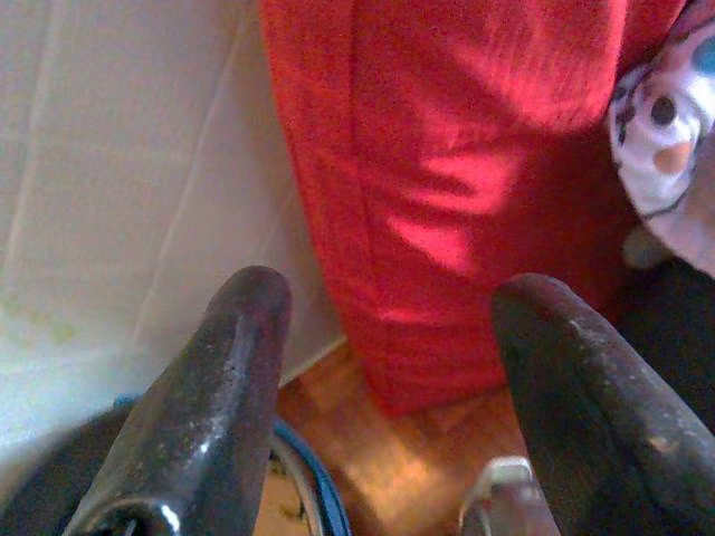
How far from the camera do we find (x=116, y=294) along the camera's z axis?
37.8cm

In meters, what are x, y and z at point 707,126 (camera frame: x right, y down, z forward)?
(0.238, -0.093, 0.304)

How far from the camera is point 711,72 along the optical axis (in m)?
0.296

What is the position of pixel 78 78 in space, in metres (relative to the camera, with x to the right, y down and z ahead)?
(-0.160, -0.105, 0.255)

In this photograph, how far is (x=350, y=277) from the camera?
0.387 m

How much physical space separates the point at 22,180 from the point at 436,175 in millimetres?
255

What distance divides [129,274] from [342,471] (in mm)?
399

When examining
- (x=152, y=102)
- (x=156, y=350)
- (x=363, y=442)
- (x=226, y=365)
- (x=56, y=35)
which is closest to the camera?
(x=226, y=365)

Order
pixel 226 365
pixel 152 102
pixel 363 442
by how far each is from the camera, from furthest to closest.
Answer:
pixel 363 442 → pixel 152 102 → pixel 226 365

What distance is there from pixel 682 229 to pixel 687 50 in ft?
0.424

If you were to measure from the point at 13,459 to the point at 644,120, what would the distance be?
0.618m

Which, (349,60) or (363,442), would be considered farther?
(363,442)

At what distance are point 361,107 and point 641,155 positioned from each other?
222 mm

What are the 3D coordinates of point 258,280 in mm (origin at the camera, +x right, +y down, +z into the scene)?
(-20, 3, 89)

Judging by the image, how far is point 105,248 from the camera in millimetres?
342

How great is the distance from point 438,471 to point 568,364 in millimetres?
588

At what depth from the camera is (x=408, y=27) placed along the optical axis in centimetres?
19.1

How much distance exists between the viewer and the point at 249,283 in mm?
88

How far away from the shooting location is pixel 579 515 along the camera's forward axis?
0.218 feet

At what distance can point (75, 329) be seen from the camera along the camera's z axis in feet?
1.236

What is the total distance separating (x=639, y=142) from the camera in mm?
318

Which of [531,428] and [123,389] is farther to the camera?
[123,389]

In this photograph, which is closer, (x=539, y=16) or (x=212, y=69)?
(x=539, y=16)
